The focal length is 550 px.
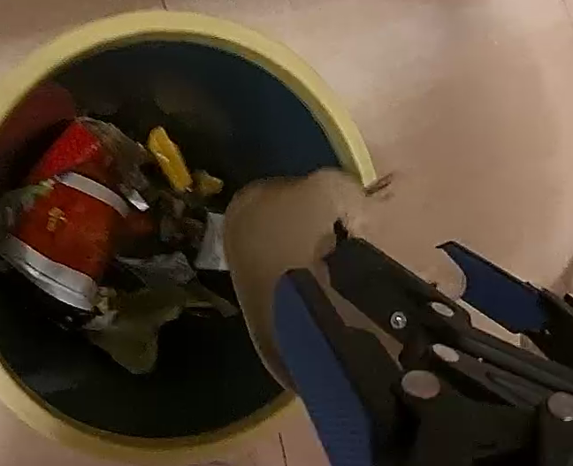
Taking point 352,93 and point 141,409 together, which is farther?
point 352,93

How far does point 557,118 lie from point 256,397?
751 mm

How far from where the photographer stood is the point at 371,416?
3.24 inches

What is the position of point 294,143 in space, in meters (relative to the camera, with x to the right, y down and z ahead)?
(0.005, -0.052, 0.322)

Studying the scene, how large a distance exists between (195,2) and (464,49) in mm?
403

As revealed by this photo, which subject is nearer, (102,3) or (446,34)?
(102,3)

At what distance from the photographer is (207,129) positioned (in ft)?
1.238

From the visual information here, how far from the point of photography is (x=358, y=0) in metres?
0.624

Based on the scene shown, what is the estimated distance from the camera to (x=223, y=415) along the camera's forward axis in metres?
0.321

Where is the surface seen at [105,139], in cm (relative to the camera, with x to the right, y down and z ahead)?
(-13.2, -6.8, 37.7)

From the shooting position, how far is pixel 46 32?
1.479 feet

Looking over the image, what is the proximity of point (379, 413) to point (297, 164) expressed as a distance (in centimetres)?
26.1

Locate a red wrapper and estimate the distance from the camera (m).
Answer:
(80, 214), 0.366 m

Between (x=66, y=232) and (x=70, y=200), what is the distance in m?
0.023

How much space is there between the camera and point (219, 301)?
415mm

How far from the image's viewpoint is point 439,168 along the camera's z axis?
0.685 m

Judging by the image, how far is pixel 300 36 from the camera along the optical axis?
1.911 feet

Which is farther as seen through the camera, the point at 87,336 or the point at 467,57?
the point at 467,57
